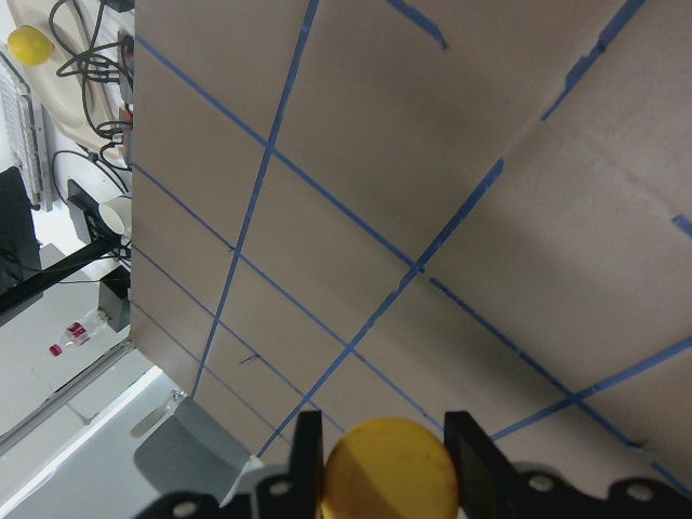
1. Calculate the distance from the spot at pixel (178, 355) to the spot at pixel (188, 473). I need it in inches.
39.8 inches
2. depth from camera for the spot at pixel (638, 52)
I need it in inches.
14.4 inches
3. Which is the more distant of the spot at pixel (589, 296) and the spot at pixel (394, 226)?
the spot at pixel (394, 226)
